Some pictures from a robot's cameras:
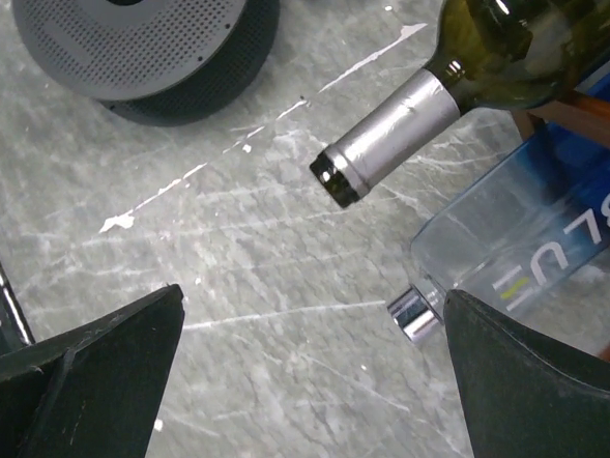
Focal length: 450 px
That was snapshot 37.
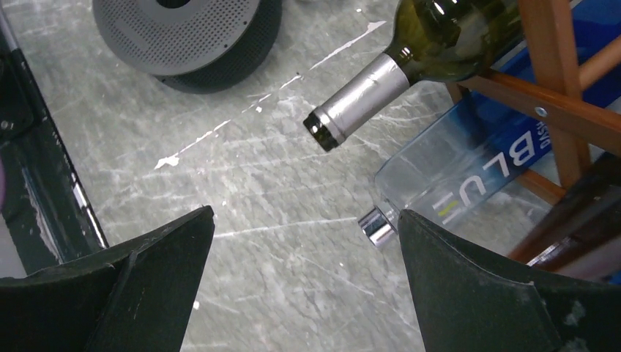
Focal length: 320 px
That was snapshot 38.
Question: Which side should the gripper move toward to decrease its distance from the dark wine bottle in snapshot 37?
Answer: right

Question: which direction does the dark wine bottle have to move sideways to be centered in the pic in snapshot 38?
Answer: left

